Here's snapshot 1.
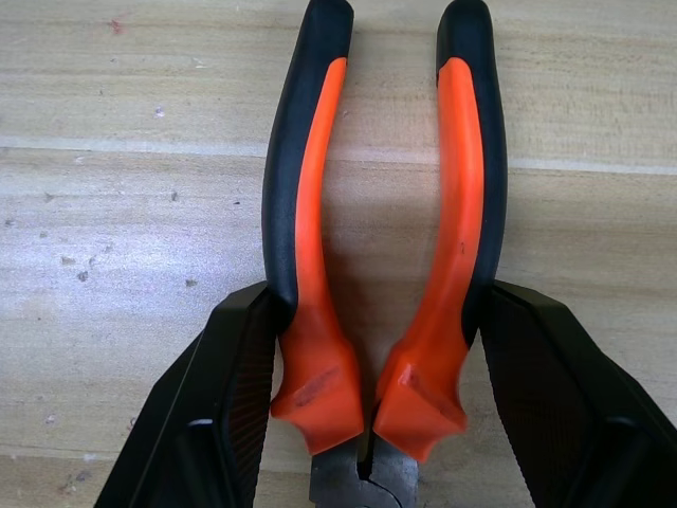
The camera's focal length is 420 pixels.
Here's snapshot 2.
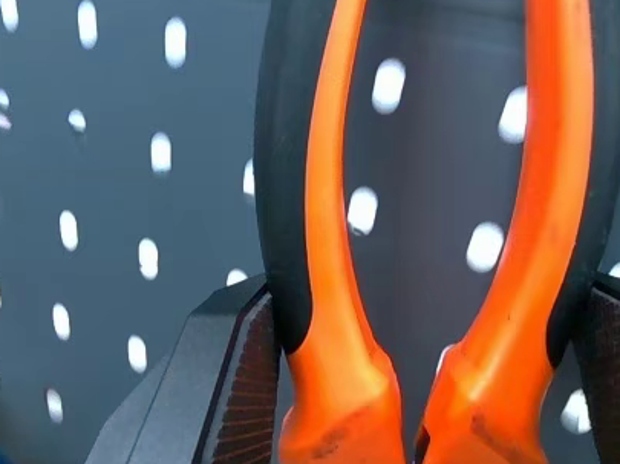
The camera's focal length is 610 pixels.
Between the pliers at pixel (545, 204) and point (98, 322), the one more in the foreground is the pliers at pixel (545, 204).
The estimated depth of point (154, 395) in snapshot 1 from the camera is 64mm.
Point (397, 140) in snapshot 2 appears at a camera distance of 112mm.
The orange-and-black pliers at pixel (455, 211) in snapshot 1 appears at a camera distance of 93mm.
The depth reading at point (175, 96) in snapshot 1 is 116mm.
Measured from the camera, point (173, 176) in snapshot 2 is 131mm away.
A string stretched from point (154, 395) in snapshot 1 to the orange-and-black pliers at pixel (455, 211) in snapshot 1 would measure 69mm.
